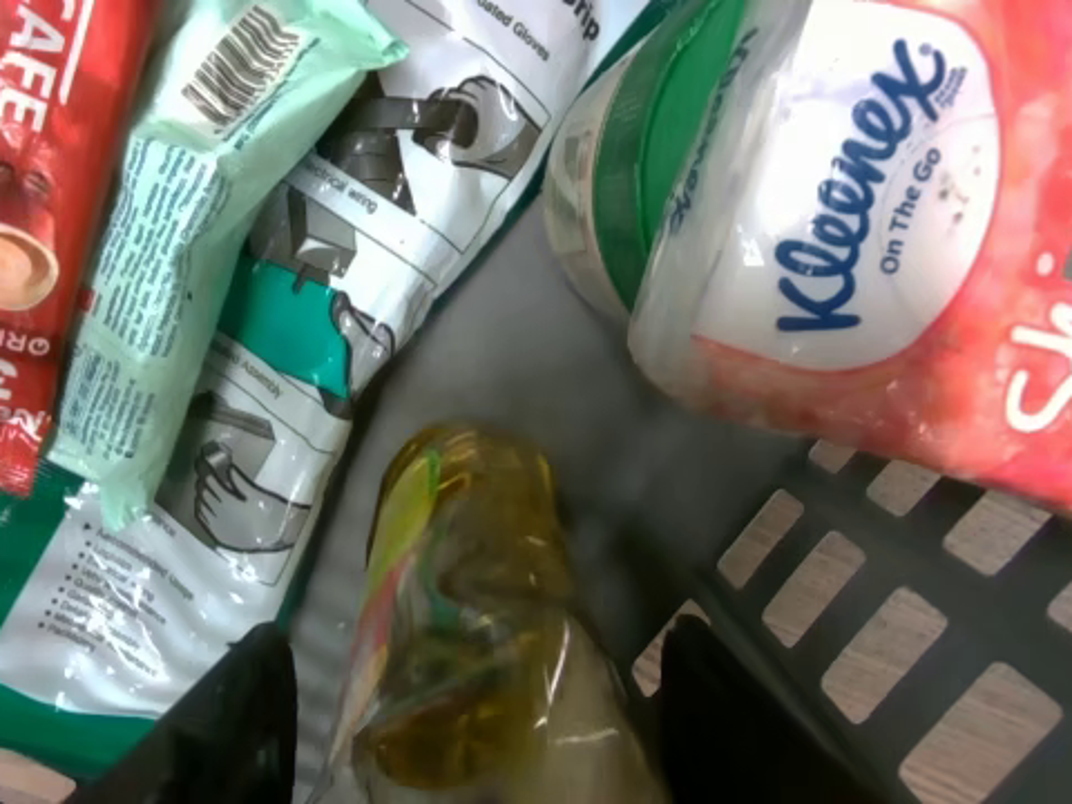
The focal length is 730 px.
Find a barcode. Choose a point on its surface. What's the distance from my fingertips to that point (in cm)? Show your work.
Where the fingertips would meet: pixel (488, 660), depth: about 9.5 cm
Barcode: pixel (253, 54), depth: about 13.7 cm
Ahead = object depth - fingertip depth = 13.7 - 9.5 = 4.2 cm
Right of the fingertips: about -4.5 cm
Down from the fingertips: about -10.0 cm
Straight-line distance = sqrt(ahead^2 + right^2 + down^2) = sqrt(4.2^2 + (-4.5)^2 + (-10.0)^2) = 11.7 cm
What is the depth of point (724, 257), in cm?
7.5
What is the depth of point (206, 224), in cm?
13.9
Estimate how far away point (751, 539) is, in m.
0.178
